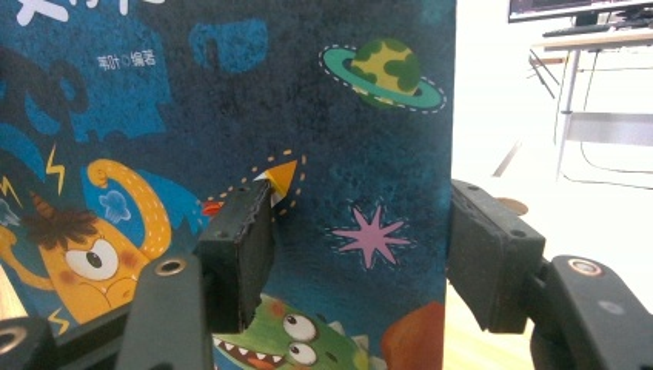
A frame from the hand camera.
Depth estimate for the cover located at (x=231, y=99), please. I need it in millimetres. Approximately 94 millimeters
I need the actual distance from point (x=501, y=68) to the cover located at (x=231, y=99), not the on-screen one. I need it in millimetres. Approximately 2038 millimeters
Depth estimate for point (x=638, y=253), please. I need it in millimetres. Approximately 297 millimeters
Camera distance of point (x=42, y=173) in millimetres? Approximately 141 millimeters
in the picture how much farther away point (x=501, y=68) is than point (x=90, y=275)
I need it in millimetres. Approximately 1627 millimeters
From the camera's point of view, is point (x=529, y=153) or point (x=385, y=269) farther away? Point (x=529, y=153)
